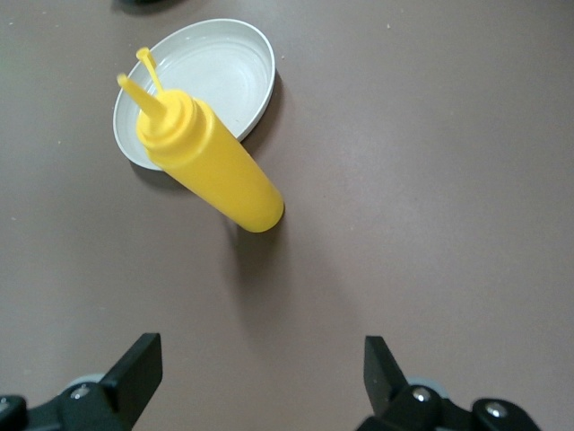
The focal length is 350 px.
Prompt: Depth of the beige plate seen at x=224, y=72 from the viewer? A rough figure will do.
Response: 0.40 m

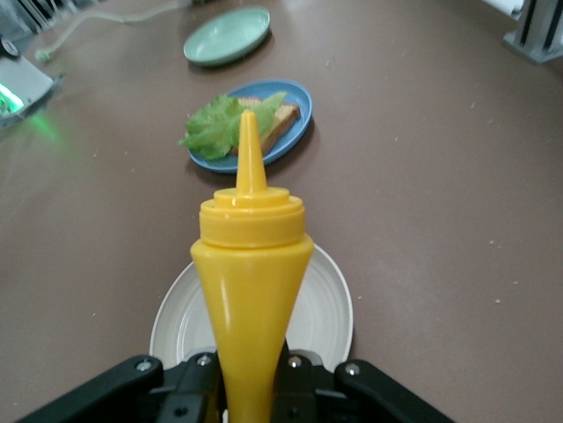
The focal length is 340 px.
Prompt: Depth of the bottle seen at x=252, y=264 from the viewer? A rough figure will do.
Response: 0.10 m

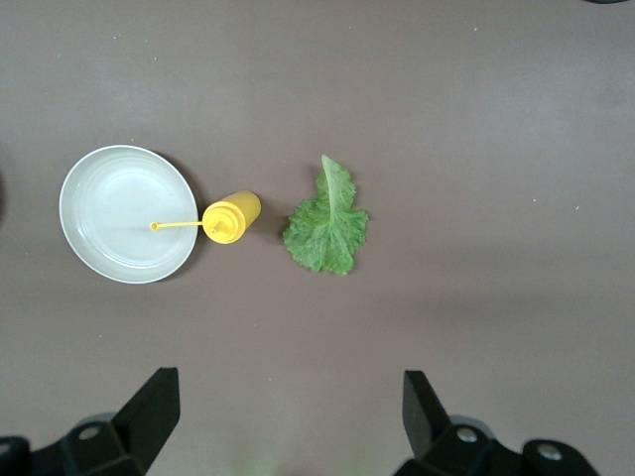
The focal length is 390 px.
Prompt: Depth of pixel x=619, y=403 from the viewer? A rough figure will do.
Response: 0.62 m

